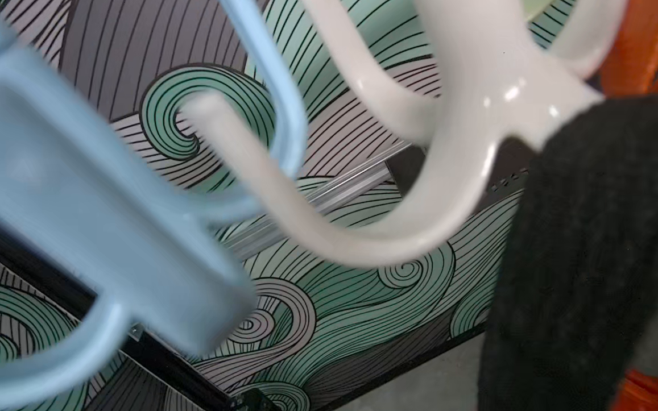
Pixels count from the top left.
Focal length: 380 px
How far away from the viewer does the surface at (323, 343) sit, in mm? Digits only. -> 737
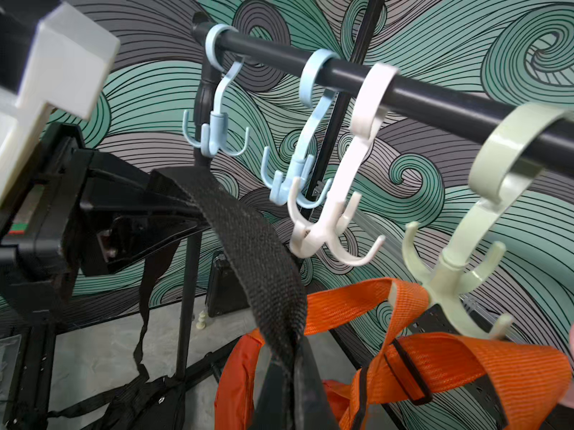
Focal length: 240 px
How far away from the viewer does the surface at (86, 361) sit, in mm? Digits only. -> 568
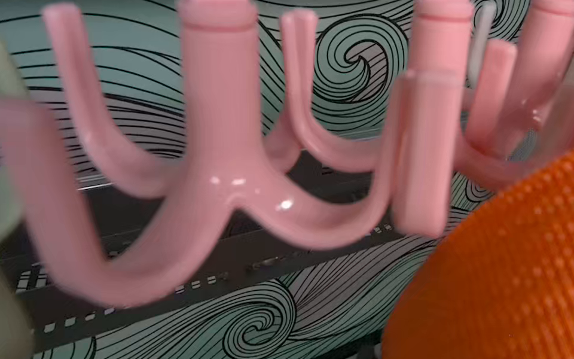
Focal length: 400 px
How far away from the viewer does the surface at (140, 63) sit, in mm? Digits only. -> 457
